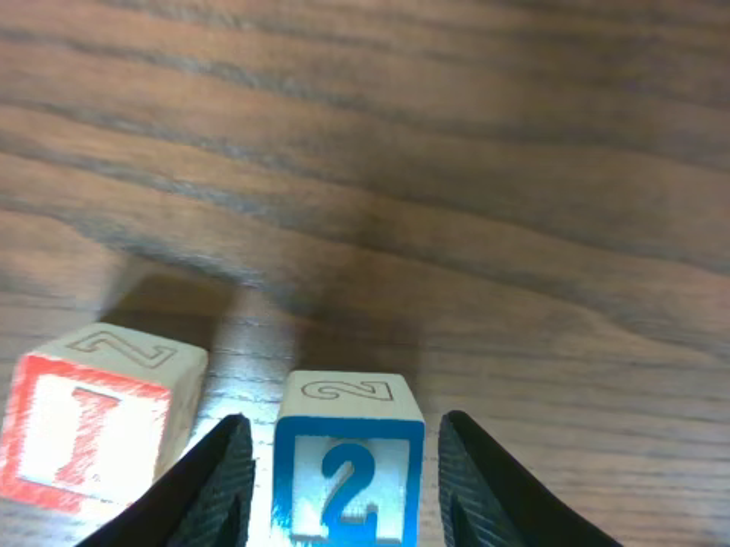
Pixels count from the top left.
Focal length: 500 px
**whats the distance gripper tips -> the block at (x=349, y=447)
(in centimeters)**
0.2 centimetres.

